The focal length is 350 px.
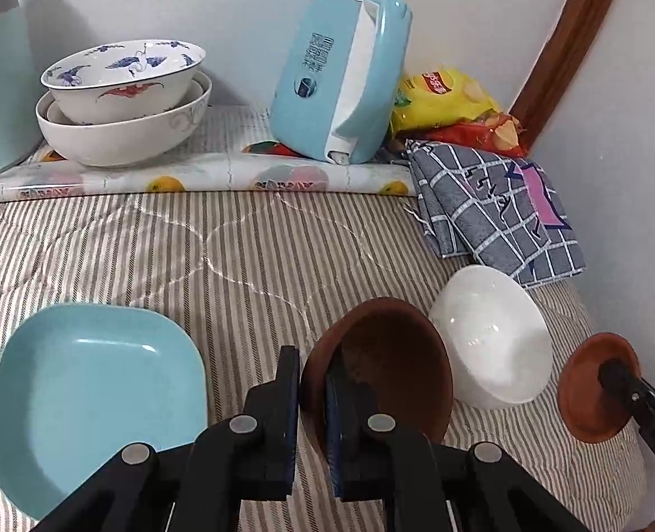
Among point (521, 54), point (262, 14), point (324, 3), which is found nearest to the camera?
point (324, 3)

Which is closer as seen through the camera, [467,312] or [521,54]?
[467,312]

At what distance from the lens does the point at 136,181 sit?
0.286 metres

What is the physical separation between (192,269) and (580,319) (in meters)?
0.493

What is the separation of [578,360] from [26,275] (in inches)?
16.51

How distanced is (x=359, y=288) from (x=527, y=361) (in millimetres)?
169

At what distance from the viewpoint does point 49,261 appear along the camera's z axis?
0.226 meters

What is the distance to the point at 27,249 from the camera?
0.734ft

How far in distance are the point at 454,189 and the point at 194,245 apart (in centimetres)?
26.2

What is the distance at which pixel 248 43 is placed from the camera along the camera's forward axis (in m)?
0.386

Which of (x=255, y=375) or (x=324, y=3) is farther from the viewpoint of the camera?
(x=324, y=3)

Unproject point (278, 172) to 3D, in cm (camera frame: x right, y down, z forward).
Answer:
(-4.8, -9.3, 33.4)

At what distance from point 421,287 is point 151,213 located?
0.268 m

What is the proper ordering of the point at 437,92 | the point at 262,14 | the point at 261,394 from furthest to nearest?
1. the point at 437,92
2. the point at 262,14
3. the point at 261,394

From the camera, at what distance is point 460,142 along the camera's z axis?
453 millimetres

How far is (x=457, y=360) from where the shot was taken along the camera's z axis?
217 millimetres

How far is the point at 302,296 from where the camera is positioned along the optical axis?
28.5 centimetres

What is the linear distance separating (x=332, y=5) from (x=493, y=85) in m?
0.411

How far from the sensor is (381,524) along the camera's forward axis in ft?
0.616

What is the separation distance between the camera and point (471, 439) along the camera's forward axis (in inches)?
9.66

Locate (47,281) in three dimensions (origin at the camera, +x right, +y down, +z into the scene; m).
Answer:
(-0.231, 0.013, 0.217)

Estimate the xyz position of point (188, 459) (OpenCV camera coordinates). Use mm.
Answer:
(-29, 42, 62)

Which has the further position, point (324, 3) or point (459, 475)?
point (324, 3)
